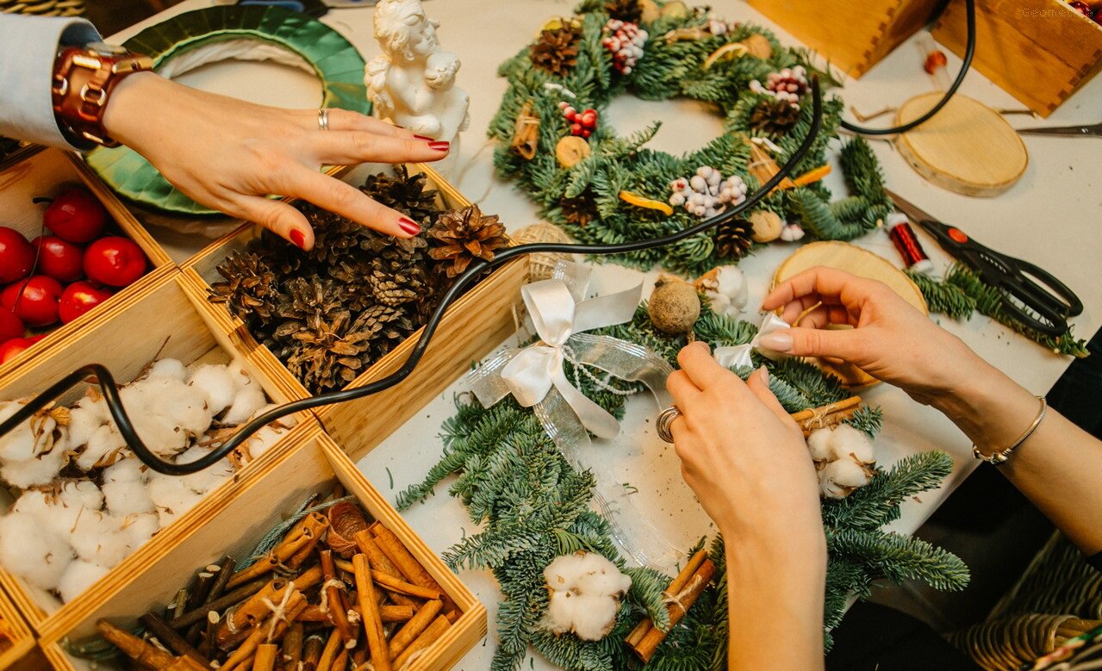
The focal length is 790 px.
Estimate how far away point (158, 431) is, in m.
0.47
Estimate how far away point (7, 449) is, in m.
0.44
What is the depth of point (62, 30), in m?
0.46
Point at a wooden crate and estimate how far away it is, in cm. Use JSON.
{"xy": [421, 383], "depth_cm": 52.8}
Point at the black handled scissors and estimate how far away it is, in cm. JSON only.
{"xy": [1005, 276], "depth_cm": 60.1}
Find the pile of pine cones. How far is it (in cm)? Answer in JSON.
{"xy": [352, 281], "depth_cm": 50.5}
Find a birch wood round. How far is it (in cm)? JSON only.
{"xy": [858, 269], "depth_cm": 59.8}
